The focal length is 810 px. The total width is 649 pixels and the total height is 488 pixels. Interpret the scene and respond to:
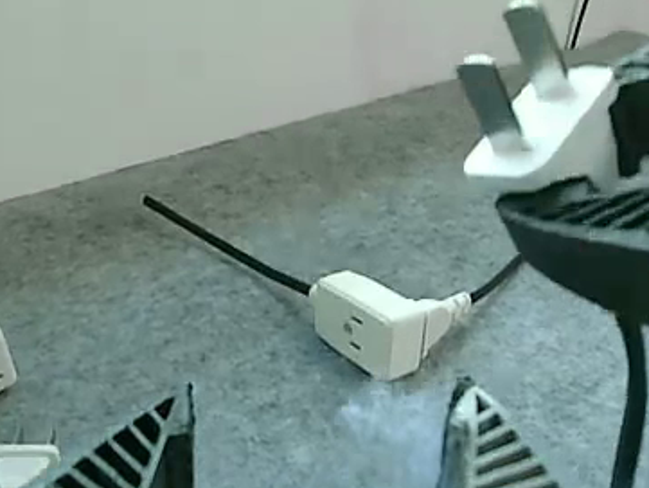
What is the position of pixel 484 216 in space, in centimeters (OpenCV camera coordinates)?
(8.5, -1.4, 44.7)

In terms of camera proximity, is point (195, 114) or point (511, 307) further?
point (195, 114)

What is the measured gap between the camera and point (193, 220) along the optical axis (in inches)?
17.30

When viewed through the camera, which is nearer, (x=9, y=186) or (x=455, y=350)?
(x=455, y=350)

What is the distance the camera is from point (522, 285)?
0.388m

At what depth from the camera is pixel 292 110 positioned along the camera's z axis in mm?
559

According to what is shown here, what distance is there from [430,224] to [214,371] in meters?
0.162

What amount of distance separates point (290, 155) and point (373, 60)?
115 mm

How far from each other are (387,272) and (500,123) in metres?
0.279

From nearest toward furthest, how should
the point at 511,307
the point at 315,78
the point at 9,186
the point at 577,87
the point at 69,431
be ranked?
the point at 577,87 → the point at 69,431 → the point at 511,307 → the point at 9,186 → the point at 315,78

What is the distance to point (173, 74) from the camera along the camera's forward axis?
1.625ft

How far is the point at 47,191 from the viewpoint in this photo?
1.537ft

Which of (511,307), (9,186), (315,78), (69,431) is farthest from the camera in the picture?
(315,78)

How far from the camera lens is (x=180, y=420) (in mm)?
118

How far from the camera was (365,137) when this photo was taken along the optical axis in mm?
538

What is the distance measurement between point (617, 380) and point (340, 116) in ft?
0.980

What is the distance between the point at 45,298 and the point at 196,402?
0.108m

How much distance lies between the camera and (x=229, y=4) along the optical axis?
1.640 ft

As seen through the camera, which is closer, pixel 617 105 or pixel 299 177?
pixel 617 105

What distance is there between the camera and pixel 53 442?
288 millimetres

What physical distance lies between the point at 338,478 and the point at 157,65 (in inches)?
11.81

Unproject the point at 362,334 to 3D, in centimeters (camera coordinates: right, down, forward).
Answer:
(1.5, 3.5, 32.1)

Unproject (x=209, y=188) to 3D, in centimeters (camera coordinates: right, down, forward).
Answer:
(-6.7, -3.3, 47.4)
